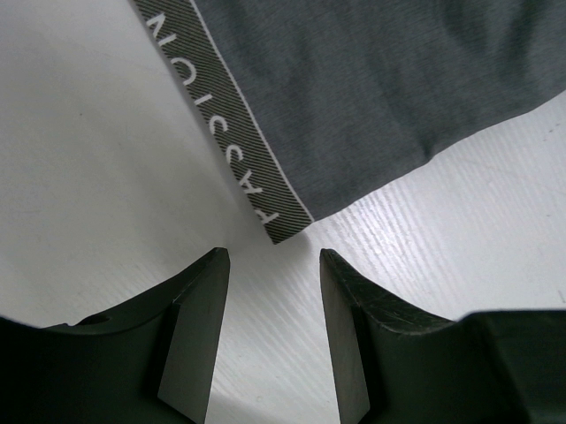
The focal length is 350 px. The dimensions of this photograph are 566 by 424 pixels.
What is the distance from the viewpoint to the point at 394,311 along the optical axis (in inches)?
3.07

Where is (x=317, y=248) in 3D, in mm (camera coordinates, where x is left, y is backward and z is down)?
(-14, -159, 15)

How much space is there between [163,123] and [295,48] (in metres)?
0.059

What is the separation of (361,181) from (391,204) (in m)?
0.022

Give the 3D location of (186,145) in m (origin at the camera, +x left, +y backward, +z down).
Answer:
(0.040, -0.140, -0.029)

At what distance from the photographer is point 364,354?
0.067m

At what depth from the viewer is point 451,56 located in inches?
5.41

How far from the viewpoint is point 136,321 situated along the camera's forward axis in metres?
0.071

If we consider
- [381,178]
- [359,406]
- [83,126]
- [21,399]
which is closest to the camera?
[21,399]

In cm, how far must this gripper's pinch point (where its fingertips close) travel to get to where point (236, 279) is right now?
2.0

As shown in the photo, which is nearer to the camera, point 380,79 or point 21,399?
point 21,399

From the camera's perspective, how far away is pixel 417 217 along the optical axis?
16.3 centimetres

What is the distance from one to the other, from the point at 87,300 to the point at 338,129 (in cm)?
12.7

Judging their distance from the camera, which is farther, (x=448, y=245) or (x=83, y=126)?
(x=448, y=245)

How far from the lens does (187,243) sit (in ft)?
0.484

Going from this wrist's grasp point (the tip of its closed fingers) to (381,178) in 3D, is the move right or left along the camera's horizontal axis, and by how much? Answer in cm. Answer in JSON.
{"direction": "right", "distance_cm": 4.8}

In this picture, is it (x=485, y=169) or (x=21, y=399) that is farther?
(x=485, y=169)

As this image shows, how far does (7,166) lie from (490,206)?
0.209 metres

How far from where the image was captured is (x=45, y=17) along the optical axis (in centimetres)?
12.2

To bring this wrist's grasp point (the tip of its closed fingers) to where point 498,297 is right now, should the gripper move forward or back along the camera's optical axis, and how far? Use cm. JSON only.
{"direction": "forward", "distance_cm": 3.1}

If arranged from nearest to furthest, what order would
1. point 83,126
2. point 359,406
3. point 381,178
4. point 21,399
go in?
point 21,399
point 359,406
point 83,126
point 381,178

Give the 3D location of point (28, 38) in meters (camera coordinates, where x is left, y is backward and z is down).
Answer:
(0.092, -0.123, -0.064)

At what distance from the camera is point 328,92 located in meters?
0.137

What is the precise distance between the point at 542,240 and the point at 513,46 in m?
0.100

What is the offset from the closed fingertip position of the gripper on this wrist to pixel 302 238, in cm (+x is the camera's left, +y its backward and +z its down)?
(-1.3, -0.7, -0.7)

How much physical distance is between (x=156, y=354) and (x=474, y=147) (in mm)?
161

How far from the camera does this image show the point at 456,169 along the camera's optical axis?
163mm
